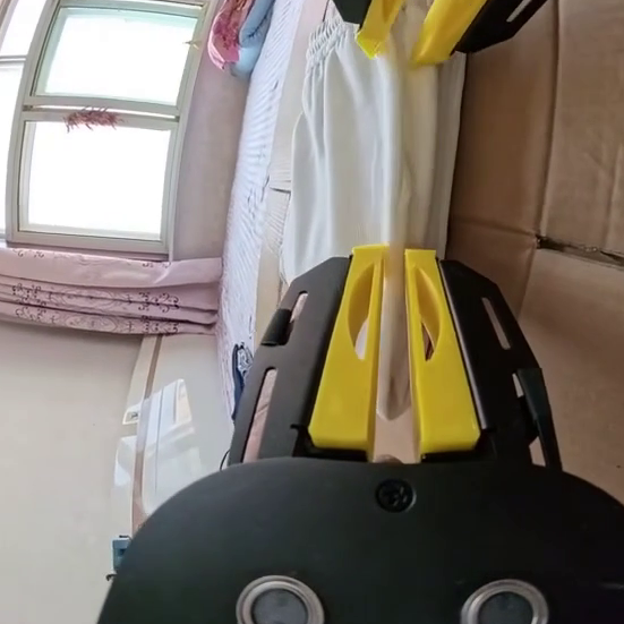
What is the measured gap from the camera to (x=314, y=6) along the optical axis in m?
0.662

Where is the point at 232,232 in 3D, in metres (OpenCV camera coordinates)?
(-0.613, -0.576, 2.362)

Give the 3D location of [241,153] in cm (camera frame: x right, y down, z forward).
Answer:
(-58.2, -117.3, 224.2)

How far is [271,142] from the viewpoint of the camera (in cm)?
121.2

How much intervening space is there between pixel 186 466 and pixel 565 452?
190.4cm

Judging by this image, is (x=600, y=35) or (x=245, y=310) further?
(x=245, y=310)

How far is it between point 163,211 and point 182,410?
2.039 m

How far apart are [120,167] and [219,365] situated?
89.29 inches

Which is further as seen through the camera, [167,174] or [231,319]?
[167,174]

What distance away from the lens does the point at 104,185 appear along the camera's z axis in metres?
2.903

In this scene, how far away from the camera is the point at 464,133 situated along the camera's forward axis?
202 mm

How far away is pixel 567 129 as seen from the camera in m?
0.121

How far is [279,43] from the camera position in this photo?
4.180ft

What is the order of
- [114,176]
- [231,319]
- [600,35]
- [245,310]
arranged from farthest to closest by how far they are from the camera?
1. [114,176]
2. [231,319]
3. [245,310]
4. [600,35]

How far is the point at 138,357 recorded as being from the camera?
8.811ft

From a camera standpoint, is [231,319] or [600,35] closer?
[600,35]

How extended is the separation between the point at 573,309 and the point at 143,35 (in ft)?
13.599

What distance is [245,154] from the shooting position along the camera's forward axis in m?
2.034

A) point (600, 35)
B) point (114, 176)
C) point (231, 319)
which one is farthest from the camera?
point (114, 176)

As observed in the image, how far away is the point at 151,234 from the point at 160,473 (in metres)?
2.513

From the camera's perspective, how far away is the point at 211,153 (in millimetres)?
2804

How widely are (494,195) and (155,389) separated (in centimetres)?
256.0

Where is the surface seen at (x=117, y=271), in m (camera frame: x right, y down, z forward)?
(-1.856, -0.299, 2.772)
